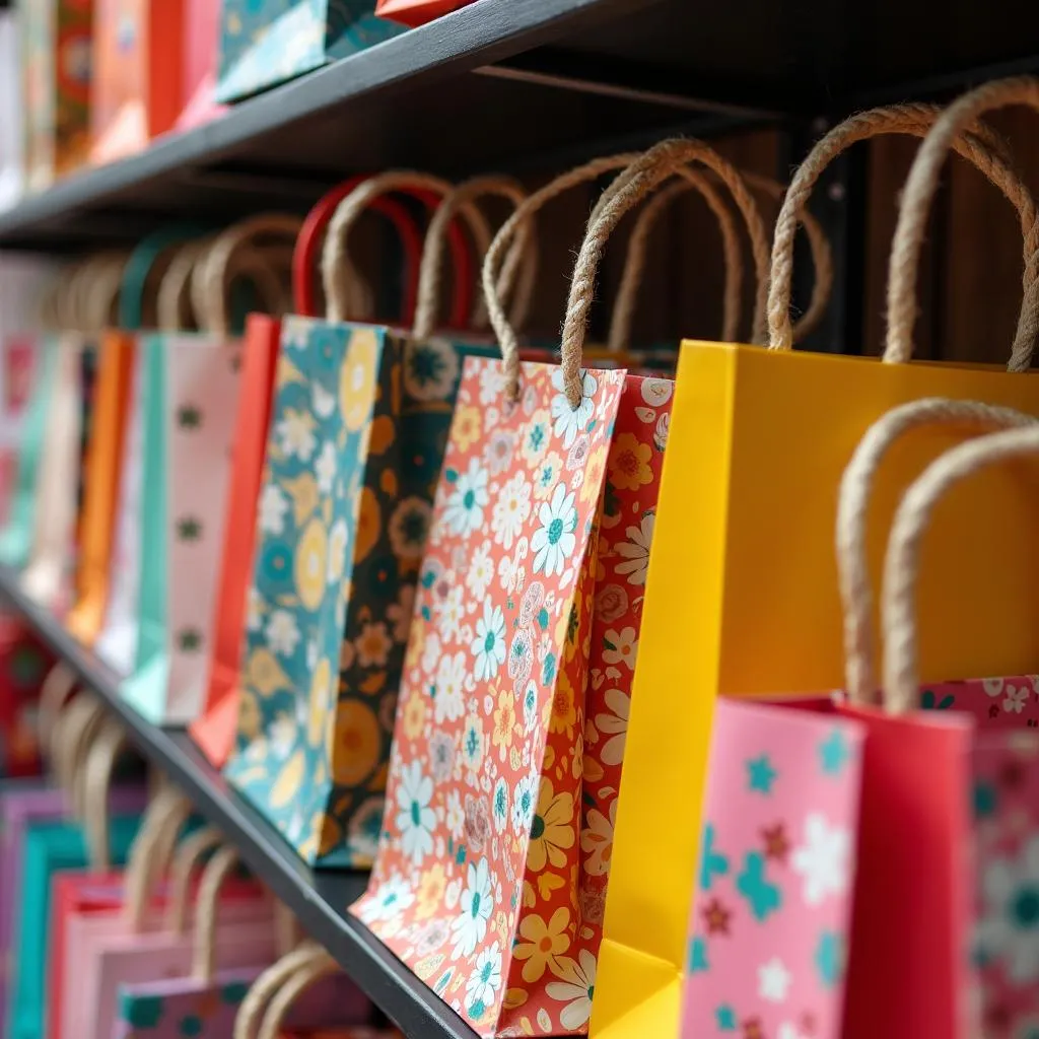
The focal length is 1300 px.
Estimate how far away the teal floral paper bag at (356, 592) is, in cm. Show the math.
Edges: (395, 329), (308, 862)
True size ≈ 36.6 cm
Size in pixels = √((395 - 308)² + (862 - 329)²) = 540 px
Distance from the camera = focal length · true size / size in pixels = 1300 · 36.6 / 540 = 88.1 cm
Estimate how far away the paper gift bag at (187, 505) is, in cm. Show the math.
Edges: (195, 335), (170, 724)
True size ≈ 37.3 cm
Size in pixels = √((195 - 170)² + (724 - 335)²) = 390 px
Distance from the camera = focal length · true size / size in pixels = 1300 · 37.3 / 390 = 124.3 cm
